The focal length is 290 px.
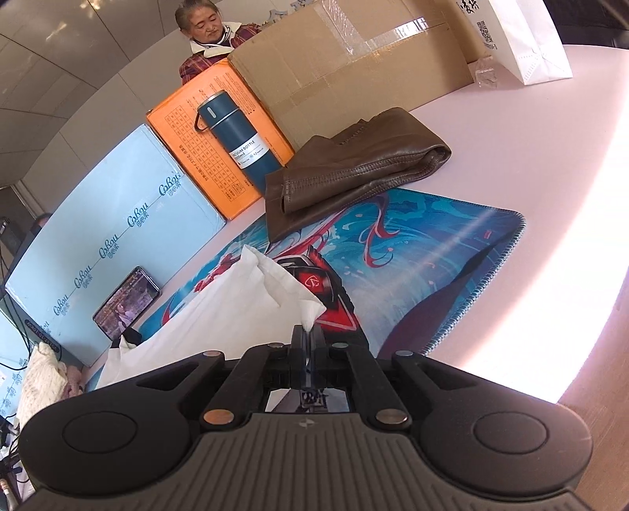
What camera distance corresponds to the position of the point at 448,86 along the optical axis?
18.39 inches

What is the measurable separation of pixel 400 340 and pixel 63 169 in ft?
15.401

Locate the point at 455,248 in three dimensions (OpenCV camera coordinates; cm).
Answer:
(11.2, -1.0, 19.9)

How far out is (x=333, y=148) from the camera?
0.428m

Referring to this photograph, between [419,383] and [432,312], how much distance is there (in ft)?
0.383

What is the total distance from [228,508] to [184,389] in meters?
0.038

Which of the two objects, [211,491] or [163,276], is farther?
[163,276]

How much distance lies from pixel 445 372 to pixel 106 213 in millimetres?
594

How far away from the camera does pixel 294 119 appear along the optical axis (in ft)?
1.686

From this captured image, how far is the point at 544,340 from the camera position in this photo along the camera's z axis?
0.366ft

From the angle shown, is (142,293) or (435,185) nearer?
(435,185)

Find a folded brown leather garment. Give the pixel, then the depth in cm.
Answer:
(354, 166), 30.4 cm

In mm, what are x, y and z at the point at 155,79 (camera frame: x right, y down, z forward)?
(-2094, -2546, 3120)

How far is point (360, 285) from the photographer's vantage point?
236 mm

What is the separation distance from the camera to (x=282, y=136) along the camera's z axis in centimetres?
55.2

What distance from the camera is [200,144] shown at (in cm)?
52.0

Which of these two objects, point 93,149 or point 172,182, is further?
point 93,149

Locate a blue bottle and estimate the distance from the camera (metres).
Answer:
(232, 137), 0.472 metres

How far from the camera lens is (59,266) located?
17.22 inches
